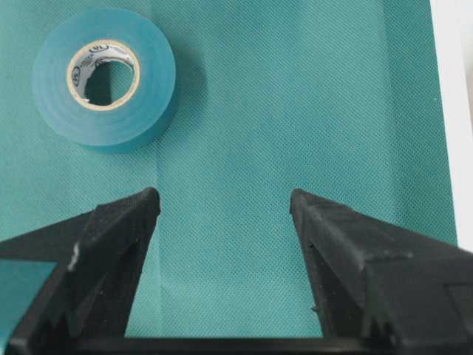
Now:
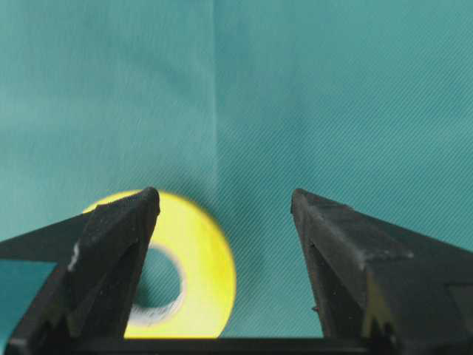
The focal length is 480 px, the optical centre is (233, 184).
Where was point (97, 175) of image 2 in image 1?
hidden
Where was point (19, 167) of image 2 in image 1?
out of view
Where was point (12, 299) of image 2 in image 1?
on the gripper
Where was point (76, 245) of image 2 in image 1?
on the gripper
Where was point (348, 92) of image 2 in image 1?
[273, 252]
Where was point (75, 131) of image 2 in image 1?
hidden
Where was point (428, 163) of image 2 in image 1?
hidden
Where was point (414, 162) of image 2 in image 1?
hidden
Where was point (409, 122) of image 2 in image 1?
hidden
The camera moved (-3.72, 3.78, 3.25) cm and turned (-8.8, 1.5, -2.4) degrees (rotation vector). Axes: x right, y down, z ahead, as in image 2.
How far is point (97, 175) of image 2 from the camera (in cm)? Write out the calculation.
Same point in image 1: hidden, so can't triangulate
Estimated depth ~ 21.1 cm
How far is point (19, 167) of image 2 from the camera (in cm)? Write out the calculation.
Same point in image 1: out of view, so can't triangulate
Estimated depth ~ 21.1 cm
